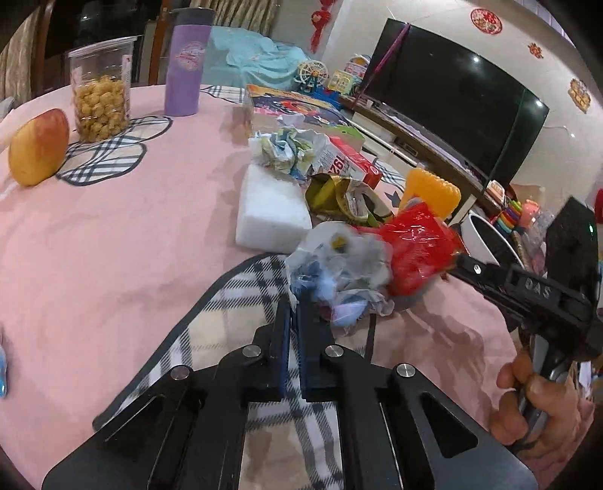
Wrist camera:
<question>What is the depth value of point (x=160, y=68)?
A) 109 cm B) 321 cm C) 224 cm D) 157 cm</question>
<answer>D) 157 cm</answer>
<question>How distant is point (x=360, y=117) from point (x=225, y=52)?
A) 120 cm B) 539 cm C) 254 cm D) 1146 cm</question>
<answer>A) 120 cm</answer>
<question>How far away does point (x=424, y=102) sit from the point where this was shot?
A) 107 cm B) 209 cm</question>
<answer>A) 107 cm</answer>
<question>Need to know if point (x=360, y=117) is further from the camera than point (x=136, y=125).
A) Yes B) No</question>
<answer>A) Yes</answer>
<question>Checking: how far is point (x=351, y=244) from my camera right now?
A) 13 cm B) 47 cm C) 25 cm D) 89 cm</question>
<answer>A) 13 cm</answer>
